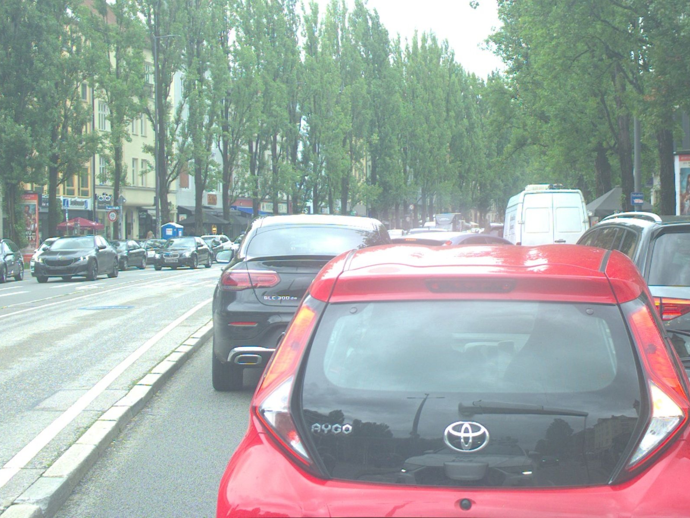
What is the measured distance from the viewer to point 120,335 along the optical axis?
62.6ft

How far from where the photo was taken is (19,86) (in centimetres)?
7461

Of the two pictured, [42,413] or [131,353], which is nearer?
[42,413]

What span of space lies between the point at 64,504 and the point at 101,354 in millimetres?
8618

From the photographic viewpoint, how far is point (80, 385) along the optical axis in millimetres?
13053

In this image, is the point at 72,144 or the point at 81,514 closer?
the point at 81,514

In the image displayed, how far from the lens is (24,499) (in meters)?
7.66

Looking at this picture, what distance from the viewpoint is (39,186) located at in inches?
2980

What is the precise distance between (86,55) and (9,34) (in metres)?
6.24

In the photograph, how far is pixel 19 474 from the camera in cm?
854

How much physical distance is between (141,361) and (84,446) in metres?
5.72

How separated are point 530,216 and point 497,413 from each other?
31573mm

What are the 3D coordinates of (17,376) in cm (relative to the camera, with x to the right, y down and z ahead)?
(-307, 109, 1388)

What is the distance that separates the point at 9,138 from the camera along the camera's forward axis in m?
74.8

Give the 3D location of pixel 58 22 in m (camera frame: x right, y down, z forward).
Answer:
(-14.43, -11.83, 74.40)

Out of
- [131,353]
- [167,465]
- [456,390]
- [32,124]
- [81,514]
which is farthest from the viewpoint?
[32,124]

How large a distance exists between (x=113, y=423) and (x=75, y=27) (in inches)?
2822

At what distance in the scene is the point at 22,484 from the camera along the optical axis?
8133mm

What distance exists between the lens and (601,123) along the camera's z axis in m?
51.7

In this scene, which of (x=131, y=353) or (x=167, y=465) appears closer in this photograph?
(x=167, y=465)

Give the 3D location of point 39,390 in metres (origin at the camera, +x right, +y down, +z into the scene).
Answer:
(-2.64, 1.13, 12.79)

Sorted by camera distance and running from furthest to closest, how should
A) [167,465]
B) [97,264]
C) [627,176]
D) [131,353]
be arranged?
[627,176] > [97,264] > [131,353] > [167,465]

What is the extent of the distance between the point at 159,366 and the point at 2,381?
1.81 m
